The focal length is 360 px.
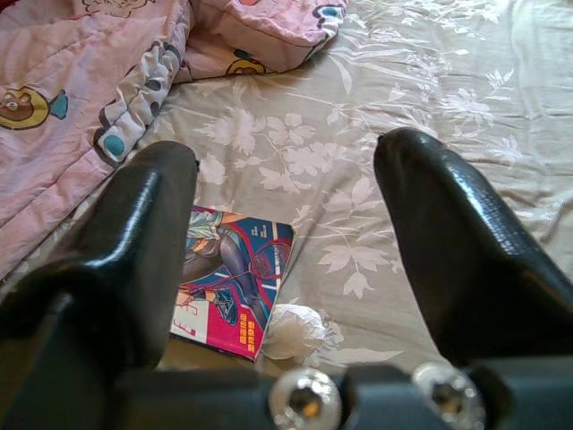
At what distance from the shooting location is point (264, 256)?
40.3cm

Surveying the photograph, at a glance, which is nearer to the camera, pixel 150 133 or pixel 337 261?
pixel 337 261

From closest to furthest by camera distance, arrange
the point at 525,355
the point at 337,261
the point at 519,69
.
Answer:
the point at 525,355 → the point at 337,261 → the point at 519,69

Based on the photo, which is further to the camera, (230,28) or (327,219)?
(230,28)

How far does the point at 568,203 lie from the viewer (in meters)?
0.472

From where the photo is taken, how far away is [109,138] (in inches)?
19.42

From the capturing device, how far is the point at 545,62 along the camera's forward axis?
662mm

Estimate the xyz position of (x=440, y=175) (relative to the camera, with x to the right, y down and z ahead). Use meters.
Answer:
(0.029, -0.007, 0.069)

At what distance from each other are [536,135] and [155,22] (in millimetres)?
647

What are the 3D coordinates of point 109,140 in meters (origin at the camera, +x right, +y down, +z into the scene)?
(-0.247, -0.097, 0.493)

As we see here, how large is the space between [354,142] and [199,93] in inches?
10.51

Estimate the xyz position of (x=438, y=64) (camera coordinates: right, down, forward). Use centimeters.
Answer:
(27.7, -27.0, 65.6)

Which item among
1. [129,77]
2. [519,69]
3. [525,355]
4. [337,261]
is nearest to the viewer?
[525,355]

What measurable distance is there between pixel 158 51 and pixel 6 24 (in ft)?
1.099

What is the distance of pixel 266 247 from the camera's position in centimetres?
40.8

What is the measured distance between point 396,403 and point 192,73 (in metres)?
0.627

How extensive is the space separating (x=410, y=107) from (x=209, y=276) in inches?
16.51

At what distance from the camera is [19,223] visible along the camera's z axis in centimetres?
41.4

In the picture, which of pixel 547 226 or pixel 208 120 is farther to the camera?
pixel 208 120

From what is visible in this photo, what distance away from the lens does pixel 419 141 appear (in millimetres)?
79

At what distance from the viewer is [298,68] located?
63.4cm

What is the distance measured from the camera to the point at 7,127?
480 mm

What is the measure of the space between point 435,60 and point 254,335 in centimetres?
59.2
